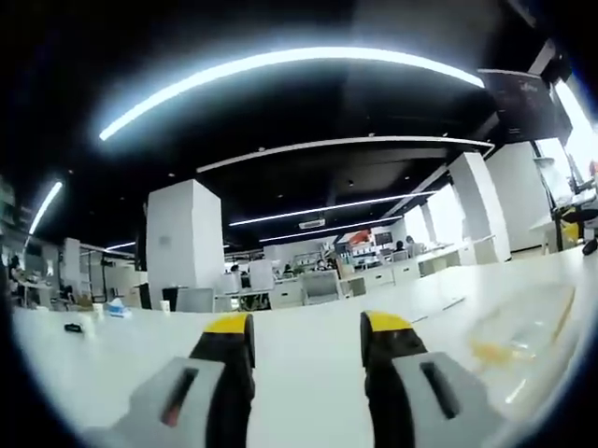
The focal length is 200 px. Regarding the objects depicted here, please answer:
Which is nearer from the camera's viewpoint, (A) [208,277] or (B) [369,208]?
(A) [208,277]

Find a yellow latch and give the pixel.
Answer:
[488,352]

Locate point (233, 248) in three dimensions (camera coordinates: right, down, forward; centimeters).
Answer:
(-196.6, 71.9, 519.0)

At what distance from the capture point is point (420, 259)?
3.01 m

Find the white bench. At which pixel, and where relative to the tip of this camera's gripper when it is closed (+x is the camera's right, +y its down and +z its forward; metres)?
(308,373), offset (0.011, 0.233, 0.167)

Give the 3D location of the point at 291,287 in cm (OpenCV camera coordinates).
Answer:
(-15.1, 80.8, 235.4)

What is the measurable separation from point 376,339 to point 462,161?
489.2 cm

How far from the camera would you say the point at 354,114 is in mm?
2478

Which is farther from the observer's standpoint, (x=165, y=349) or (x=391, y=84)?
(x=391, y=84)

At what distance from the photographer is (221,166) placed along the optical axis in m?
2.99

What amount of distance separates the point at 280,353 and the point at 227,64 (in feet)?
6.53

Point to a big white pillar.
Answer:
(182, 243)

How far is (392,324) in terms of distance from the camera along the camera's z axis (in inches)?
3.20

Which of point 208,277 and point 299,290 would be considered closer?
point 299,290

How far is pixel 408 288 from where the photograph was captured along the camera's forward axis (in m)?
0.88

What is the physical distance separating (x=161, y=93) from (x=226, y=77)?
0.74 meters

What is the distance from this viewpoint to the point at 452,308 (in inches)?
15.74

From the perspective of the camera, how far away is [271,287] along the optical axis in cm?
240.5

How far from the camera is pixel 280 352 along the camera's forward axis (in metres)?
0.42

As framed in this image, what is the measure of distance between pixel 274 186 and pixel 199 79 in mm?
2712
